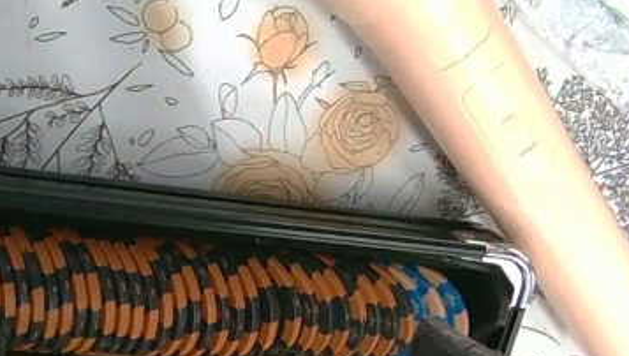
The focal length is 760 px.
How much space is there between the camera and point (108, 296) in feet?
0.68

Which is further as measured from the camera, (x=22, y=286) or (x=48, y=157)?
(x=48, y=157)

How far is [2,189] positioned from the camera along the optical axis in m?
0.20

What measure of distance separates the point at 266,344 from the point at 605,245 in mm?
114

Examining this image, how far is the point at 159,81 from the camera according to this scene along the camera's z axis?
23.4 centimetres

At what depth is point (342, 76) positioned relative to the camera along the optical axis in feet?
0.82

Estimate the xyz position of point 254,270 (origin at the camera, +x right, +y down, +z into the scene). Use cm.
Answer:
(-1.8, 2.7, 22.3)

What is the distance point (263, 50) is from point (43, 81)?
69 millimetres

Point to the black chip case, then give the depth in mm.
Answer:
(164,192), 226 mm

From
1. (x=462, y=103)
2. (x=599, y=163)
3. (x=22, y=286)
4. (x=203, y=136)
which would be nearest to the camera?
(x=22, y=286)

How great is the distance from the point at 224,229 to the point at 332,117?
2.30 inches

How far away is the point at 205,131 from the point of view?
243 mm

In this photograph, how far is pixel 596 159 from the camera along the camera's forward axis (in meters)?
0.28

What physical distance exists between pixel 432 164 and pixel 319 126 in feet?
0.14

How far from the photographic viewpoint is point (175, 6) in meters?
0.23

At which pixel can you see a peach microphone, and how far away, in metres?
[464,64], 0.216 metres

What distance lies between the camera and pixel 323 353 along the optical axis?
0.781 ft

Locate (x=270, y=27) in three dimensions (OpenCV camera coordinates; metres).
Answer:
(-0.014, -0.046, 0.238)

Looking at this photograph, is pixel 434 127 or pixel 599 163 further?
pixel 599 163
